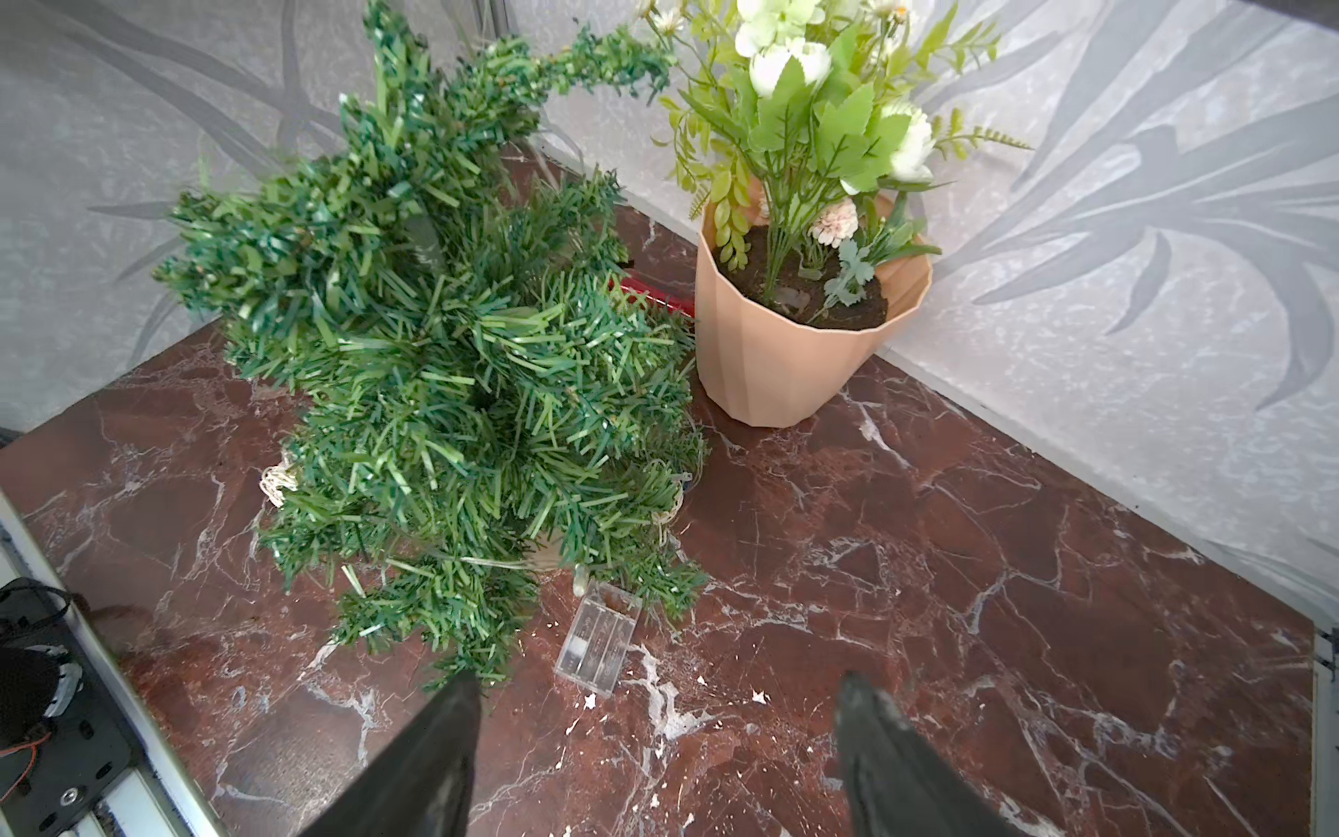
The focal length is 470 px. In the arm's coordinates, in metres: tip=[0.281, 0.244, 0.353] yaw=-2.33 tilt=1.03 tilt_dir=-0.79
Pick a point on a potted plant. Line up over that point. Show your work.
Potted plant: at (806, 134)
Spot straight below the gripper: (635, 731)
Gap right in the picture: about 0.106 m
Gap up in the picture: about 0.330 m
Picture right, in the arm's axes = (cos(yaw), sin(yaw)) = (cos(-2.33), sin(-2.33)) = (-0.688, -0.725)
Picture up, in the arm's axes = (-sin(yaw), cos(yaw)) = (0.725, -0.688)
Move = gap right * picture right + gap up * picture up = 0.106 * (-0.688, -0.725) + 0.330 * (0.725, -0.688) = (0.166, -0.304) m
Goal = tip + move = (0.281, 0.244) + (0.166, -0.304) = (0.447, -0.060) m
Length of the move = sqrt(0.166^2 + (-0.304)^2) = 0.346 m
Already lined up (within 0.02 m)? 0.346 >= 0.02, so no
